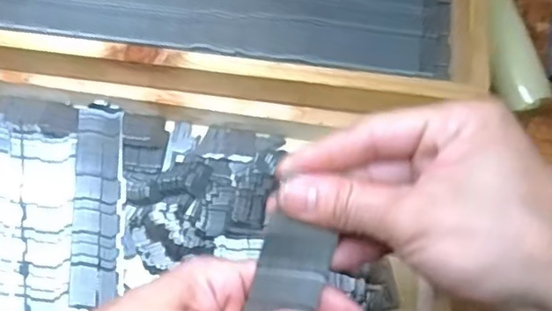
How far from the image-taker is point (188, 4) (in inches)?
16.91

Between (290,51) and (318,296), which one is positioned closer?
(318,296)

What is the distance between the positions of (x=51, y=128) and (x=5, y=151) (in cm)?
3.7

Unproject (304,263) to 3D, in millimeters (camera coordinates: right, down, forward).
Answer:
(13, 54, 301)

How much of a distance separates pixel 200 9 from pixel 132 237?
0.165 m

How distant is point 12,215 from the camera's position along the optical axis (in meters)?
0.372

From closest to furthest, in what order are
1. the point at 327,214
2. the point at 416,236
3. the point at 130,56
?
the point at 416,236
the point at 327,214
the point at 130,56

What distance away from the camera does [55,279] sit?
0.362 meters

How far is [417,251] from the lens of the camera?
25.8 centimetres

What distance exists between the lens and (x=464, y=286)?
249 mm

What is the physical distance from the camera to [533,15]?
535 mm

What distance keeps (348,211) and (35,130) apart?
0.776 feet

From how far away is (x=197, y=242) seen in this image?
39.5 cm

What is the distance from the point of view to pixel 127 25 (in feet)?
1.358

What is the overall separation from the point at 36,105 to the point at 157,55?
0.102 meters

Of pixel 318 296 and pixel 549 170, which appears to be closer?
pixel 549 170

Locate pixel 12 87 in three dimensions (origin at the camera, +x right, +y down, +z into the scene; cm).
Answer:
(-18.4, -5.0, 40.1)

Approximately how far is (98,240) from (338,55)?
0.206m

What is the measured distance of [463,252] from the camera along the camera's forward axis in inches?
9.74

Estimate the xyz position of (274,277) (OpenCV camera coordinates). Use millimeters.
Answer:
(-1, 61, 301)

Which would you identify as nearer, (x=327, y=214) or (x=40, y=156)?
(x=327, y=214)

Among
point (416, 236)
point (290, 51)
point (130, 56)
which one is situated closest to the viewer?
point (416, 236)
